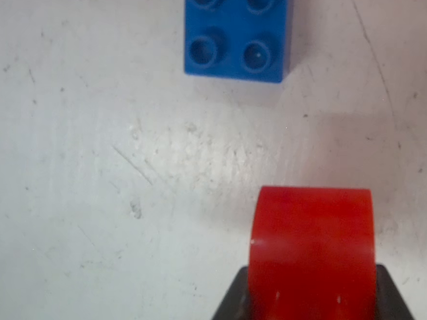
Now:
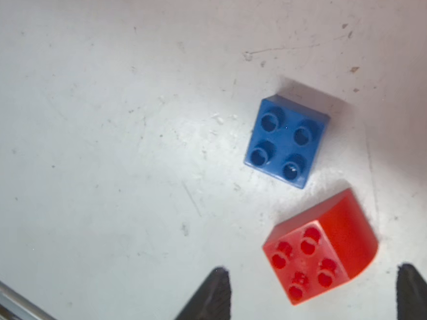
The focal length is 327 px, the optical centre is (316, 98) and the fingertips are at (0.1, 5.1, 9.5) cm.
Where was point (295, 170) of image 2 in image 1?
[262, 54]
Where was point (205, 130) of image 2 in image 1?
[123, 60]
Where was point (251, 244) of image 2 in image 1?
[232, 197]
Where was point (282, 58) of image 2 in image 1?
out of view
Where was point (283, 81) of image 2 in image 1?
out of view
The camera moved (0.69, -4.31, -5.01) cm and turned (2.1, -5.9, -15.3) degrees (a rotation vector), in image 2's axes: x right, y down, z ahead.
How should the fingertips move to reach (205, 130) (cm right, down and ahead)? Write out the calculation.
Match in image 1: (123, 60)
Lens distortion: small
Corrected for the turn = (123, 60) rotated by (-2.1, 5.9, 15.3) degrees = (181, 31)
Parallax in y = 31 − 130 = -99 px
Pixels from centre = 31 − 98 = -67 px
Depth = (focal length × move down − pixels from centre × move ahead) / parallax = (327 × (-4.31) − (-67) × (-5.01)) / (-99) = (-1409.37 − 335.67) / (-99) = -1745.04 / (-99) = 17.6 cm
Right of the camera = (x − centre x) × depth / focal length = (205 − 316) × 17.6 / 327 = -6.0 cm
Down from the camera = (y − centre y) × depth / focal length = (130 − 98) × 17.6 / 327 = 1.7 cm
Offset = (right, down, depth) − fingertips = (-6.0, 1.7, 17.6) − (0.1, 5.1, 9.5) = (-6.1, -3.4, 8.1) cm
Between the fingers? no
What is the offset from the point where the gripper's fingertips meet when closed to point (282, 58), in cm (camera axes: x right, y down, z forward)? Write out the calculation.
Match in image 1: out of view, so can't triangulate
Depth ≈ 17.0 cm
Right of the camera ≈ -1.8 cm
Down from the camera ≈ -1.9 cm
Offset = (right, down, depth) − fingertips = (-1.8, -1.9, 17.0) − (0.1, 5.1, 9.5) = (-1.9, -7.0, 7.5) cm
Between the fingers? no
